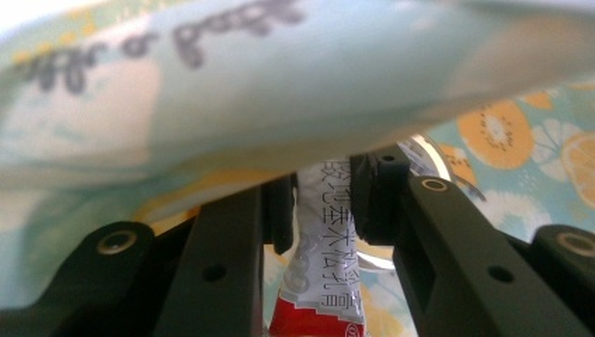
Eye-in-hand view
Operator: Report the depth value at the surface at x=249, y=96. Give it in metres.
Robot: 0.062 metres.
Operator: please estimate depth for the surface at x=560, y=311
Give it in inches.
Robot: 1.8 inches.
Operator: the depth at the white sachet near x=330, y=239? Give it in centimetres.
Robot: 9.2 centimetres.
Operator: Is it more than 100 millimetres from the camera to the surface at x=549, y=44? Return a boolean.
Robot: False
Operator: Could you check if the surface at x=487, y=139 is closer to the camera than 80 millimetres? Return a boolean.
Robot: False
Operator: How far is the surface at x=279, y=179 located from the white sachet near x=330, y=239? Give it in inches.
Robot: 1.0 inches.
